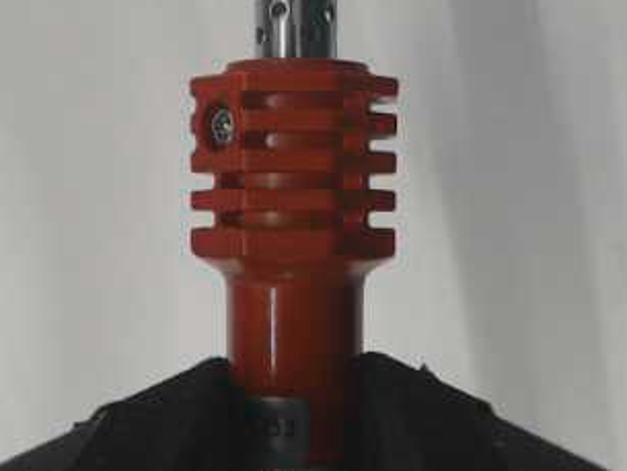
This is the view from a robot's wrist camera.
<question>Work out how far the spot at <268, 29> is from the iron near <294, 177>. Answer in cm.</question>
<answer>Around 2 cm</answer>
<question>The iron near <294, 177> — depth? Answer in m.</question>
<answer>Around 0.15 m</answer>
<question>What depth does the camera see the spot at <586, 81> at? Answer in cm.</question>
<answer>Around 21 cm</answer>
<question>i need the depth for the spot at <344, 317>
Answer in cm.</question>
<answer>Around 15 cm</answer>
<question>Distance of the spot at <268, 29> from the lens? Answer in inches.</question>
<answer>Around 6 in</answer>
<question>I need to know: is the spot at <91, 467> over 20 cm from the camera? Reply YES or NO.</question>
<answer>NO</answer>
